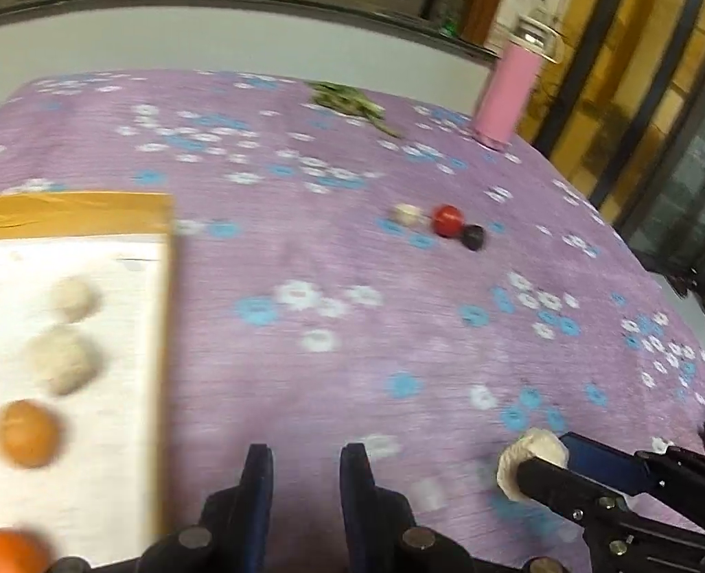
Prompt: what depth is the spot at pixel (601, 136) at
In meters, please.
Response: ~1.22 m.

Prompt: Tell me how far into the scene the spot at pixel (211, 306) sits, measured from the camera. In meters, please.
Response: ~0.24 m.

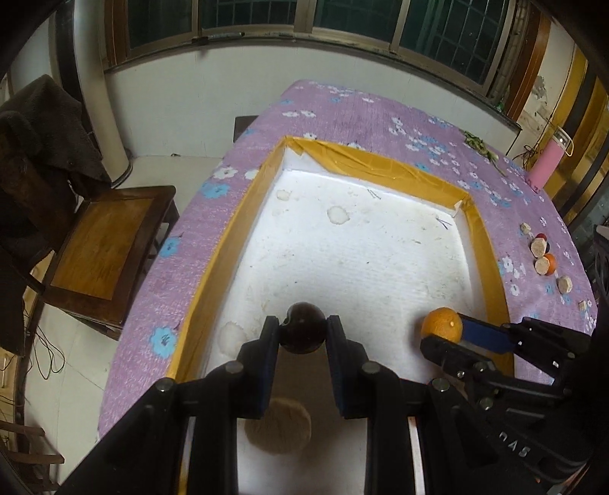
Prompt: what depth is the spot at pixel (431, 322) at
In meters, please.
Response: ~0.14 m.

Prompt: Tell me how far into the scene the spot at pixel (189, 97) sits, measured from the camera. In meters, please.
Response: ~1.03 m.

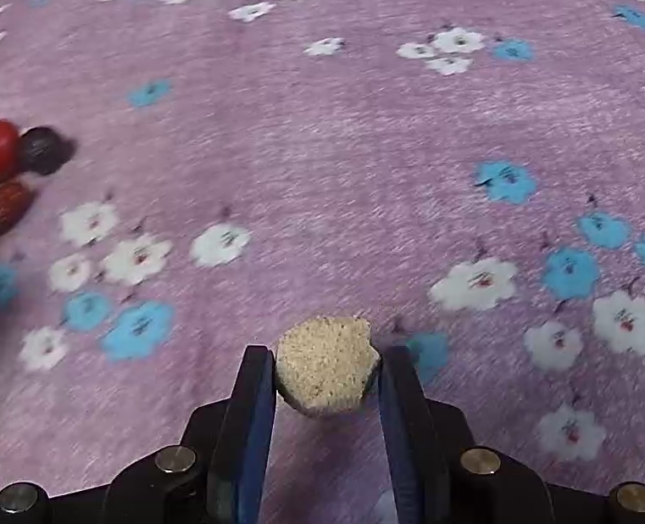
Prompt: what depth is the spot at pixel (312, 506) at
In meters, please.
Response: ~0.13 m.

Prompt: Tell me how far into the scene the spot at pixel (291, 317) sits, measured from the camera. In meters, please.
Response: ~0.17 m.

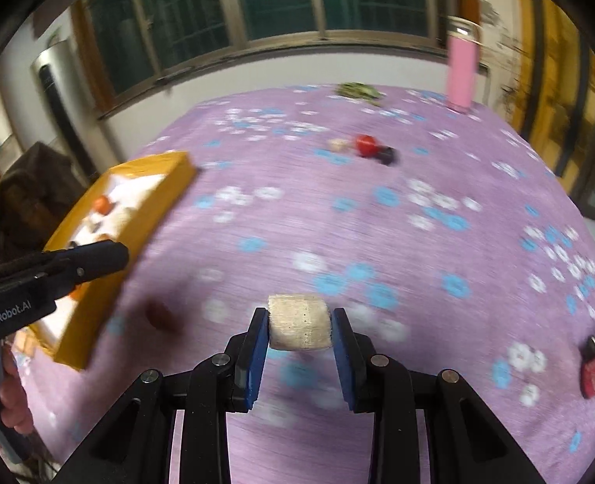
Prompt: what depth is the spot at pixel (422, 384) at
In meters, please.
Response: ~0.07 m.

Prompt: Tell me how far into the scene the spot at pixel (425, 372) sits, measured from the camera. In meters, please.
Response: ~0.12 m.

